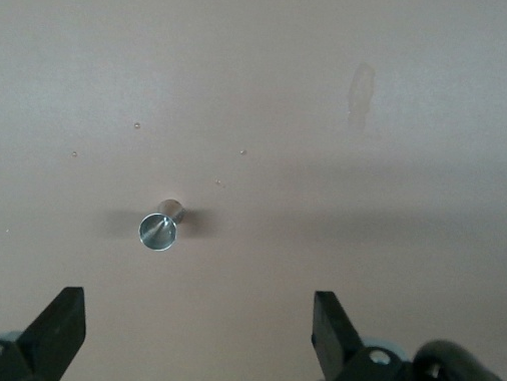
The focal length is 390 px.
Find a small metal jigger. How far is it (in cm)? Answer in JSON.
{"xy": [156, 231], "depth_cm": 50.1}
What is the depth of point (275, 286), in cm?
61.4
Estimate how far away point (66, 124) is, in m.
0.589
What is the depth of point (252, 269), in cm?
61.1
